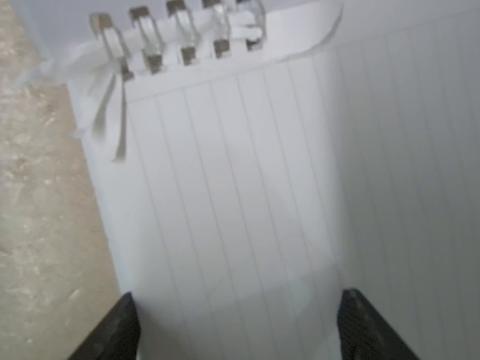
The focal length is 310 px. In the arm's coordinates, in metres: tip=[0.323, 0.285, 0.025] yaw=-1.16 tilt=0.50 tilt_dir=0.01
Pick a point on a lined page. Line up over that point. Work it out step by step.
Lined page: at (447, 165)
Spot straight below the gripper: (238, 306)
Error right in the image ≈ 0.071 m
Error up in the image ≈ 0.042 m
Image right, in the arm's axes = (cos(yaw), sin(yaw)) = (cos(-1.16), sin(-1.16)) = (0.399, -0.917)
Image up, in the arm's axes = (-sin(yaw), cos(yaw)) = (0.917, 0.399)
Move = error right × image right + error up × image up = 0.071 × (0.399, -0.917) + 0.042 × (0.917, 0.399) = (0.067, -0.048) m
Target = tip + move = (0.323, 0.285) + (0.067, -0.048) = (0.390, 0.237) m
Distance to move = √(0.067² + (-0.048)²) = 0.082 m
Already lined up (within 0.02 m)? 0.082 ≥ 0.02, so no
